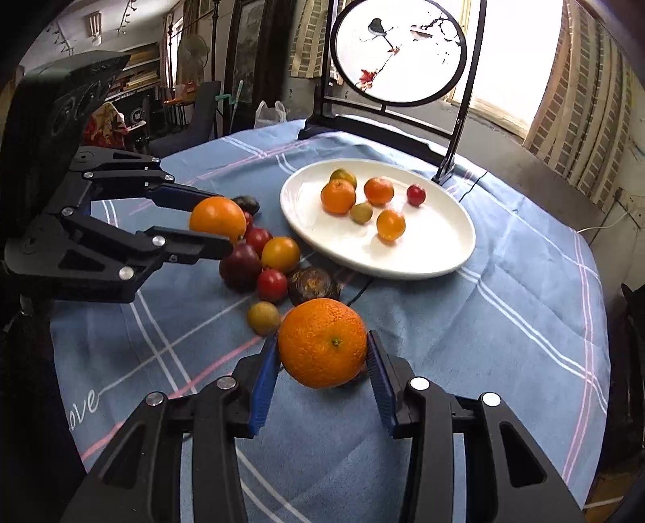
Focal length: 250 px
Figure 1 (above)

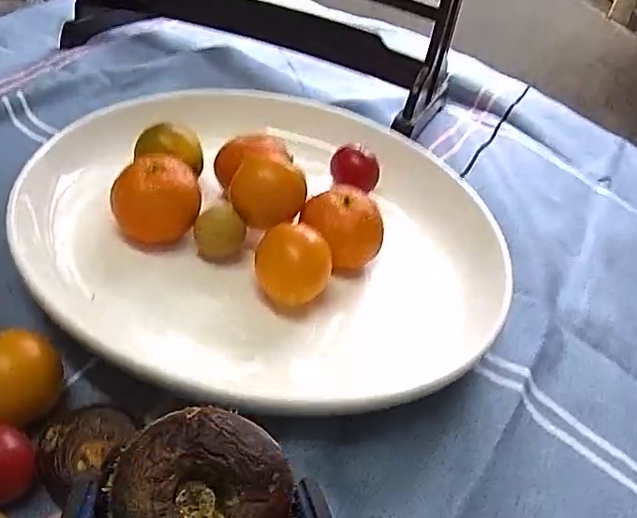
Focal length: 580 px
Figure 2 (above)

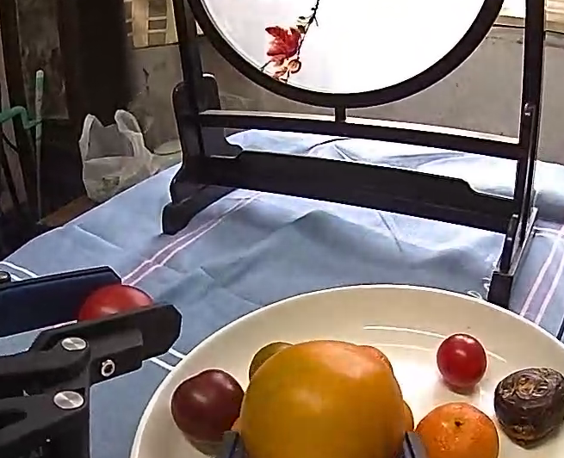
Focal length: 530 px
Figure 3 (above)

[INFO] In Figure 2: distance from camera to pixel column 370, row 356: 254 mm
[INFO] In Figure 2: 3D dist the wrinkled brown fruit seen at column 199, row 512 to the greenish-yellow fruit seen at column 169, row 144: 237 mm
